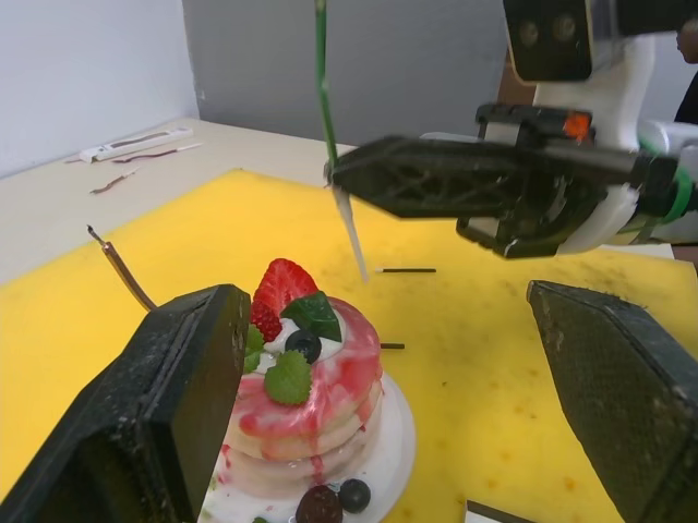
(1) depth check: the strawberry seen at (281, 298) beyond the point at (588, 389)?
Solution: Yes
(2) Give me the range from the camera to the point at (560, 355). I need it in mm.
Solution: Roughly 87 millimetres
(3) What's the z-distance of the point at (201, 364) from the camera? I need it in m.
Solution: Roughly 0.065 metres
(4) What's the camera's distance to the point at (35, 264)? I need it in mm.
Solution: Roughly 392 millimetres
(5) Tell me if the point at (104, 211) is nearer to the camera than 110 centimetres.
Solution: Yes
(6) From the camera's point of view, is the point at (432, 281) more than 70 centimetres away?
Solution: No
